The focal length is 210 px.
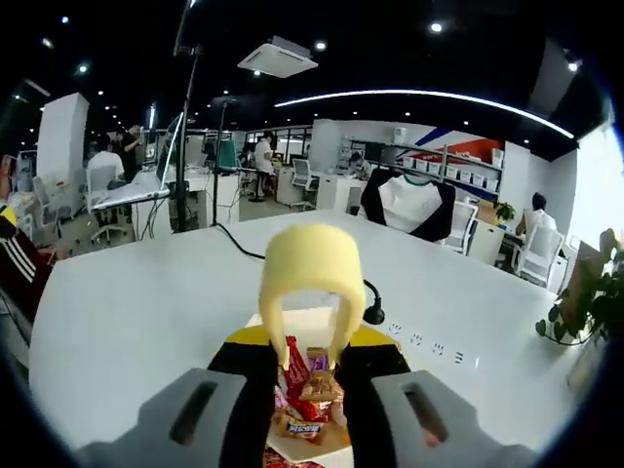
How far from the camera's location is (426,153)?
3981 millimetres

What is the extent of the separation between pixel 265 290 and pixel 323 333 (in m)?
0.236

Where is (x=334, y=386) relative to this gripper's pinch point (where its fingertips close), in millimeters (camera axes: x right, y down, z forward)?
(12, 88, 23)

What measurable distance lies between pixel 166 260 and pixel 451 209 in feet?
3.337

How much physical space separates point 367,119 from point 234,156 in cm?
461.0

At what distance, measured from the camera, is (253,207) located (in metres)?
3.769

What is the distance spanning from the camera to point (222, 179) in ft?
5.631

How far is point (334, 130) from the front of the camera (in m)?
5.310

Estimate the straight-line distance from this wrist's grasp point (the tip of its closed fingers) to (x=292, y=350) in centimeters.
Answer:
12.1

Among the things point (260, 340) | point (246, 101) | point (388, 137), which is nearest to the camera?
point (260, 340)

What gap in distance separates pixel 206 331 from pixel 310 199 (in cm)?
392.1

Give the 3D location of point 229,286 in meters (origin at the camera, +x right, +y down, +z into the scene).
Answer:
(-0.144, 0.098, 0.343)

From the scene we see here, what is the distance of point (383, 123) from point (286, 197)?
3244mm

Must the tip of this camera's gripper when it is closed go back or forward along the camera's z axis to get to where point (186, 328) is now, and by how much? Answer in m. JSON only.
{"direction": "forward", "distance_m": 0.099}

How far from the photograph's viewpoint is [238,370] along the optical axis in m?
0.062

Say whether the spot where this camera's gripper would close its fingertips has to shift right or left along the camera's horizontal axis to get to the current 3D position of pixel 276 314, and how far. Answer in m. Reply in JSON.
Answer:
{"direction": "left", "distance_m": 0.023}

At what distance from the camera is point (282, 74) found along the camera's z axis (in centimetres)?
263.4

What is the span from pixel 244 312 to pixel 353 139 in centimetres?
568.7

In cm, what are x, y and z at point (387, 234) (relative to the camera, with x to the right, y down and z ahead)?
(30.4, 0.9, 76.0)

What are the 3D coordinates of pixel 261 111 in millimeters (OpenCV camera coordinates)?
(-456, -1155, 1682)

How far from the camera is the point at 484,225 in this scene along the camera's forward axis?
1702 mm

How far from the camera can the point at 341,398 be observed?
142 millimetres

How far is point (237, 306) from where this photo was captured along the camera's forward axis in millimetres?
296

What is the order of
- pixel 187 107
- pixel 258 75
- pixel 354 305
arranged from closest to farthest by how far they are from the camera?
pixel 354 305
pixel 187 107
pixel 258 75

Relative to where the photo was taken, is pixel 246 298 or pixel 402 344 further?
pixel 246 298

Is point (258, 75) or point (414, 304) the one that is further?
point (258, 75)
